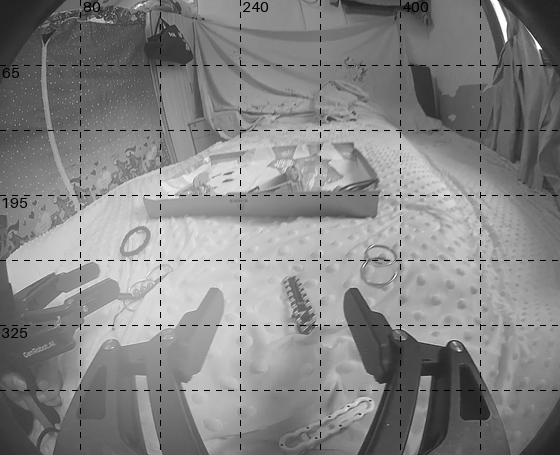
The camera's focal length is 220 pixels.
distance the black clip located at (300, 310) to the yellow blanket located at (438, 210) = 22.6 cm.
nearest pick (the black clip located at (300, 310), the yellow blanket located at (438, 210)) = The black clip.
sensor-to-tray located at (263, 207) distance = 24.9 cm.
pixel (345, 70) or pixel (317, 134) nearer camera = Pixel (317, 134).
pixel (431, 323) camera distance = 11.5 cm.
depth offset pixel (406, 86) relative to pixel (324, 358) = 100.0 cm.
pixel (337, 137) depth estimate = 66.8 cm.
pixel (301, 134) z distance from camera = 75.4 cm.
